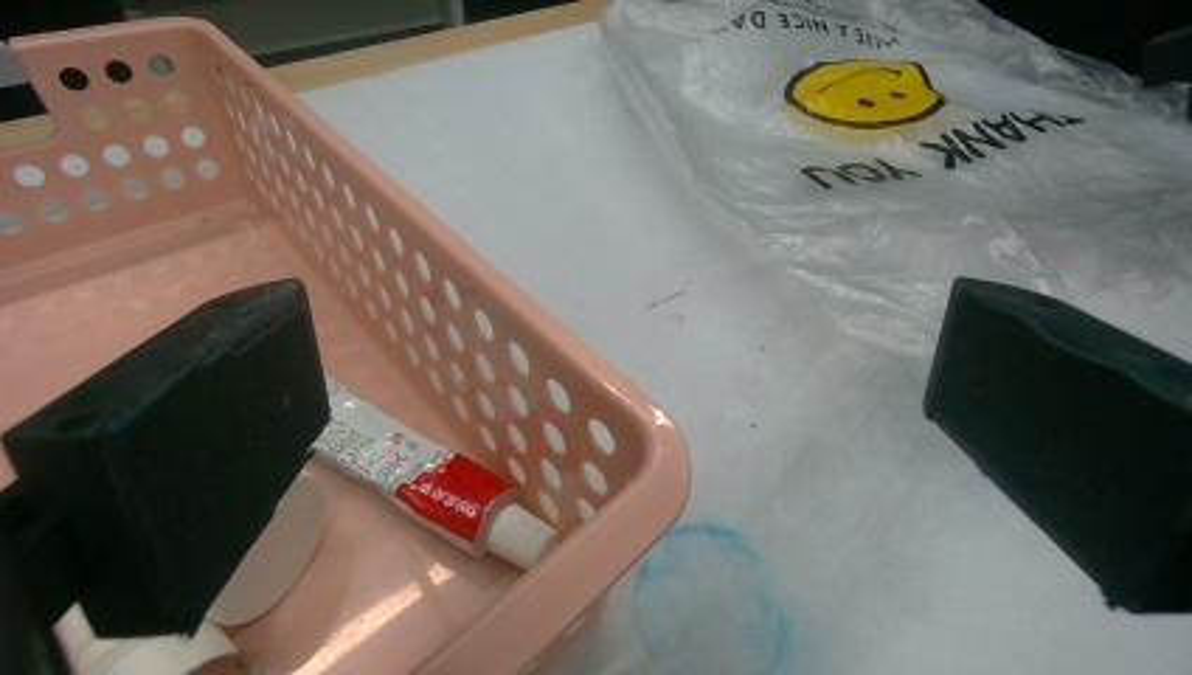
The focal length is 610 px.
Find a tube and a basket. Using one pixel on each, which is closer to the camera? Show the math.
Tube: at (448, 493), depth: about 17.8 cm
Basket: at (192, 192), depth: about 28.2 cm
Compare the depths: 17.8 < 28.2
Closer to the camera: tube
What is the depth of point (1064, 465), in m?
0.065
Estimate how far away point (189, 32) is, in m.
0.248
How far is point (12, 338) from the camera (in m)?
0.230
